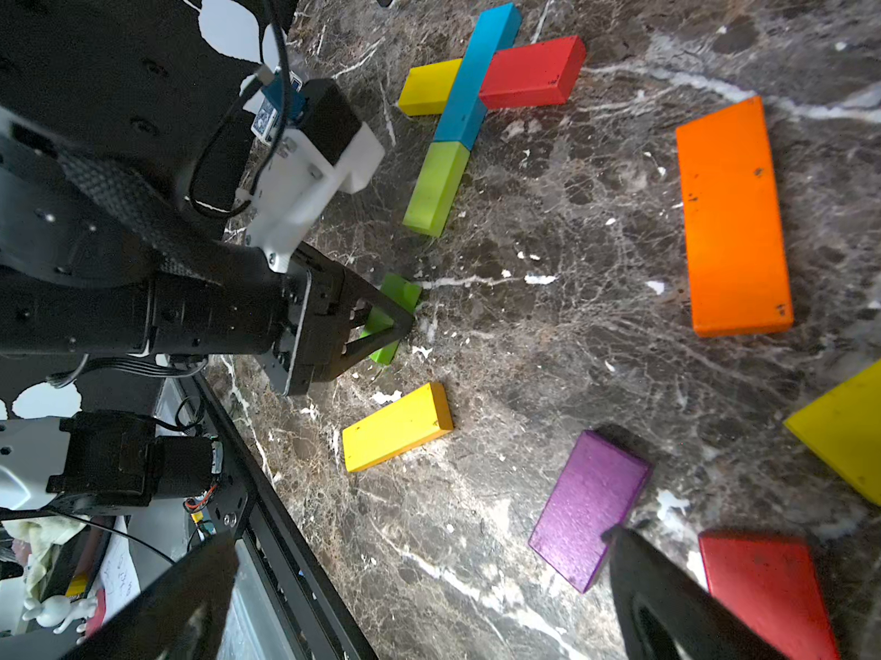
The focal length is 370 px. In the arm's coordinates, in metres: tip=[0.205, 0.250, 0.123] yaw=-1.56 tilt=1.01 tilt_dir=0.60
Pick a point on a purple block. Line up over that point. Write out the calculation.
Purple block: pixel (589, 507)
Spot straight below the gripper: (564, 517)
Offset right in the picture ~ 0.011 m
Offset up in the picture ~ 0.005 m
Picture right, in the arm's axes = (cos(yaw), sin(yaw)) = (cos(-1.56), sin(-1.56)) = (0.011, -1.000)
Picture up, in the arm's axes = (-sin(yaw), cos(yaw)) = (1.000, 0.011)
Move = offset right * picture right + offset up * picture up = 0.011 * (0.011, -1.000) + 0.005 * (1.000, 0.011) = (0.005, -0.011) m
Target = tip + move = (0.205, 0.250) + (0.005, -0.011) = (0.210, 0.239) m
Distance to move = sqrt(0.005**2 + (-0.011)**2) = 0.012 m
Lined up already (within 0.02 m)? 0.012 < 0.02, so yes
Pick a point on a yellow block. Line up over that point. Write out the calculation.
Yellow block: pixel (429, 86)
Spot straight below the gripper: (564, 517)
Offset right in the picture ~ -0.069 m
Offset up in the picture ~ 0.286 m
Picture right, in the arm's axes = (cos(yaw), sin(yaw)) = (cos(-1.56), sin(-1.56)) = (0.011, -1.000)
Picture up, in the arm's axes = (-sin(yaw), cos(yaw)) = (1.000, 0.011)
Move = offset right * picture right + offset up * picture up = -0.069 * (0.011, -1.000) + 0.286 * (1.000, 0.011) = (0.285, 0.072) m
Target = tip + move = (0.205, 0.250) + (0.285, 0.072) = (0.490, 0.322) m
Distance to move = sqrt(0.285**2 + 0.072**2) = 0.294 m
Lined up already (within 0.02 m)? 0.294 >= 0.02, so no
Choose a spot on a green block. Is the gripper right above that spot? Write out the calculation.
Green block: pixel (397, 291)
Spot straight below the gripper: (564, 517)
Offset right in the picture ~ -0.103 m
Offset up in the picture ~ 0.133 m
Picture right, in the arm's axes = (cos(yaw), sin(yaw)) = (cos(-1.56), sin(-1.56)) = (0.011, -1.000)
Picture up, in the arm's axes = (-sin(yaw), cos(yaw)) = (1.000, 0.011)
Move = offset right * picture right + offset up * picture up = -0.103 * (0.011, -1.000) + 0.133 * (1.000, 0.011) = (0.132, 0.104) m
Target = tip + move = (0.205, 0.250) + (0.132, 0.104) = (0.337, 0.354) m
Distance to move = sqrt(0.132**2 + 0.104**2) = 0.168 m
Lined up (within 0.02 m)? 0.168 >= 0.02, so no
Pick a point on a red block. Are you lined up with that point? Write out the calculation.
Red block: pixel (532, 71)
Spot straight below the gripper: (564, 517)
Offset right in the picture ~ 0.011 m, after correcting for the viewing angle (in raw pixels, the point is left of the landing spot)
Offset up in the picture ~ 0.235 m
Picture right, in the arm's axes = (cos(yaw), sin(yaw)) = (cos(-1.56), sin(-1.56)) = (0.011, -1.000)
Picture up, in the arm's axes = (-sin(yaw), cos(yaw)) = (1.000, 0.011)
Move = offset right * picture right + offset up * picture up = 0.011 * (0.011, -1.000) + 0.235 * (1.000, 0.011) = (0.235, -0.008) m
Target = tip + move = (0.205, 0.250) + (0.235, -0.008) = (0.440, 0.242) m
Distance to move = sqrt(0.235**2 + (-0.008)**2) = 0.235 m
Lined up (within 0.02 m)? 0.235 >= 0.02, so no
